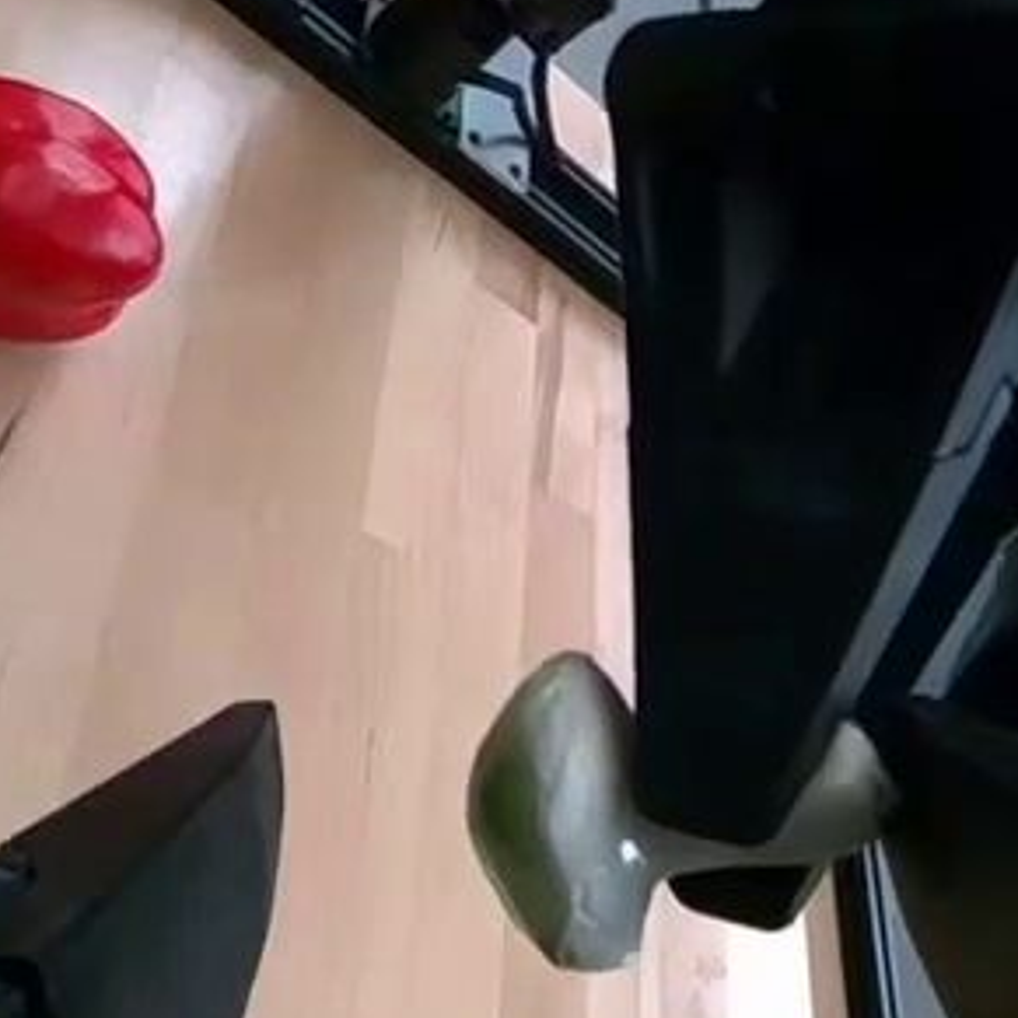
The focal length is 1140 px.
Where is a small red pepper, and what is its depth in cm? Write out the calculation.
Pixel: (19, 239)
Endpoints: (13, 82), (13, 337)
Size in pixels = 337 - 82 = 255 px
Physical size ≈ 8.0 cm
Depth = focal length × physical size / size in pixels = 1140 × 8.0 / 255 = 35.8 cm
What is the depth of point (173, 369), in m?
0.460
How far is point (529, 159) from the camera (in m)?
0.698
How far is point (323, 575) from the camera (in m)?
0.472
